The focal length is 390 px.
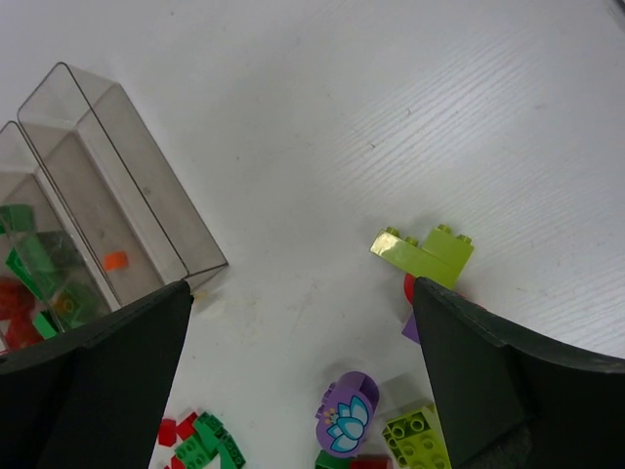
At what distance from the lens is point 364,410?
30.4cm

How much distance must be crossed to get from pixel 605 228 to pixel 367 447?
0.258 meters

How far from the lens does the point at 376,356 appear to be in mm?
329

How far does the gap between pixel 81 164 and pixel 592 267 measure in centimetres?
48.2

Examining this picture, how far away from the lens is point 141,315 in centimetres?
10.7

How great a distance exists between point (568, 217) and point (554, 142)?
0.055m

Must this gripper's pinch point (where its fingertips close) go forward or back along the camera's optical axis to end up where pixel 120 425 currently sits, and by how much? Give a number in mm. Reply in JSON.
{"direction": "back", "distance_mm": 54}

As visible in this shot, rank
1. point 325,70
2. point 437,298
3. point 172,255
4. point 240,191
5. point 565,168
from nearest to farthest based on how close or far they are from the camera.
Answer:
1. point 437,298
2. point 565,168
3. point 325,70
4. point 240,191
5. point 172,255

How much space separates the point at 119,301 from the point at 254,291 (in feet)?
0.536

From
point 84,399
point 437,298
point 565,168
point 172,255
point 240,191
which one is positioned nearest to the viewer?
point 84,399

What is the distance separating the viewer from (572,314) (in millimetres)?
278

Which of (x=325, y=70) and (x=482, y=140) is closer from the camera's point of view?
(x=482, y=140)

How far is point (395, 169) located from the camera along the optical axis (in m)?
0.310

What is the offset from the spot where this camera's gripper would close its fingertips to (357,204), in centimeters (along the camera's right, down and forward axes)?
(4.1, -4.6, 17.3)

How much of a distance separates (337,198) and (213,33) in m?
0.191

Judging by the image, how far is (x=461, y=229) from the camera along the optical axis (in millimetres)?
298

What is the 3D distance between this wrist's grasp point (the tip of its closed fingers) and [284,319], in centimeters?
21.3

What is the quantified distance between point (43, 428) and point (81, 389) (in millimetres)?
11

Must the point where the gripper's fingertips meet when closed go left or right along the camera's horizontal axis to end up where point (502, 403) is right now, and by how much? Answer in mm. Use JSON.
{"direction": "right", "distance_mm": 44}

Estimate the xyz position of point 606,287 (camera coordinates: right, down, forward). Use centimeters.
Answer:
(20.7, 3.6, 27.0)

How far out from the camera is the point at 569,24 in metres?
0.264

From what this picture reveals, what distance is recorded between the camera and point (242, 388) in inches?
14.76

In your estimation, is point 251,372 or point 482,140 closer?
point 482,140

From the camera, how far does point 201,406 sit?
1.289ft

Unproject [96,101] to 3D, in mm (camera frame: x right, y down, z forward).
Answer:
(-227, -142, 398)

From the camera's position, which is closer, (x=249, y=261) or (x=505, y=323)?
(x=505, y=323)

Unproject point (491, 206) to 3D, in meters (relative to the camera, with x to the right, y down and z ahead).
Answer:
(0.134, -0.023, 0.290)
